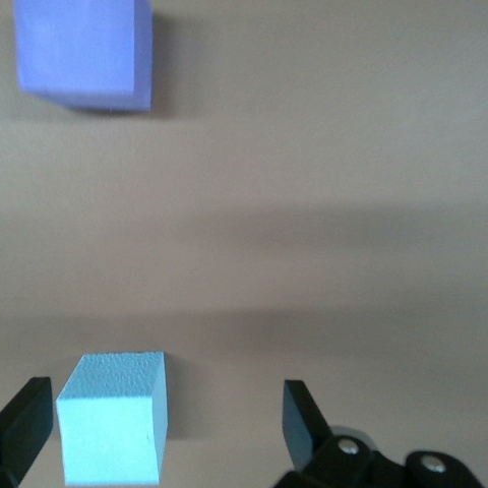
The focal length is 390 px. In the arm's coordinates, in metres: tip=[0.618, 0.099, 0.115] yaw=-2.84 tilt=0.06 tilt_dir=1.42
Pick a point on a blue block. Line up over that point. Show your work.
Blue block: pixel (112, 407)
Going straight down, the gripper lands at: (185, 300)
Offset right in the image ≈ -0.039 m
Offset up in the image ≈ -0.042 m
Image right, in the arm's axes = (cos(yaw), sin(yaw)) = (cos(-2.84), sin(-2.84)) = (-0.955, -0.297)
Image up, in the arm's axes = (-sin(yaw), cos(yaw)) = (0.297, -0.955)
Move = offset right · image right + offset up · image up = -0.039 · (-0.955, -0.297) + (-0.042) · (0.297, -0.955) = (0.025, 0.052) m
Target = tip + move = (0.618, 0.099) + (0.025, 0.052) = (0.643, 0.151) m
Distance to move = √(0.025² + 0.052²) = 0.058 m
Lined up to begin with (within 0.02 m)? 0.058 ≥ 0.02, so no
